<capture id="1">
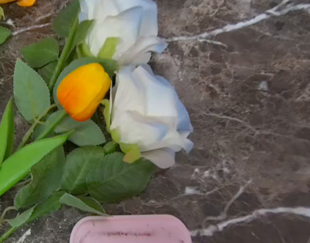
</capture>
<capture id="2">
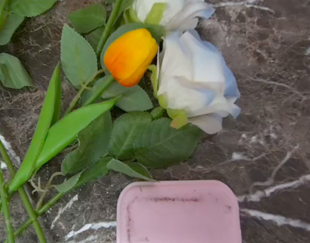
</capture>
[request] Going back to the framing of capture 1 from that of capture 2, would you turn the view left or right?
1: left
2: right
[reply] 2: right
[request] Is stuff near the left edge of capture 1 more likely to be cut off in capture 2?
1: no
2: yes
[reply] 1: no
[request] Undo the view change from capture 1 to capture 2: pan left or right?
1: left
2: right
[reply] 2: right
